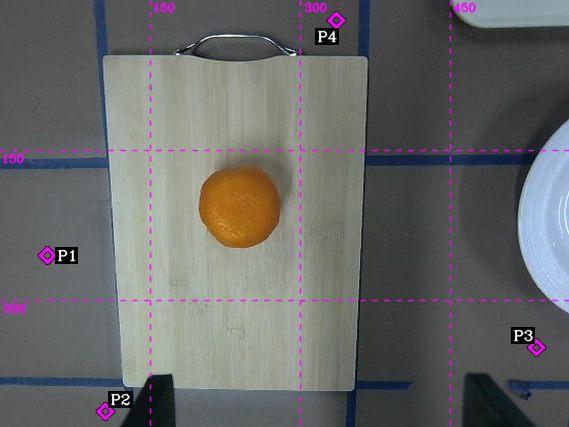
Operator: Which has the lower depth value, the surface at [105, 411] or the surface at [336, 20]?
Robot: The surface at [336, 20]
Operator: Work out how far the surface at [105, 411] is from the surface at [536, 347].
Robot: Approx. 18.2 inches
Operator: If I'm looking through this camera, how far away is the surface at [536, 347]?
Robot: Approx. 19.4 inches
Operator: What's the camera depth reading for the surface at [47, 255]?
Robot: Approx. 18.8 inches
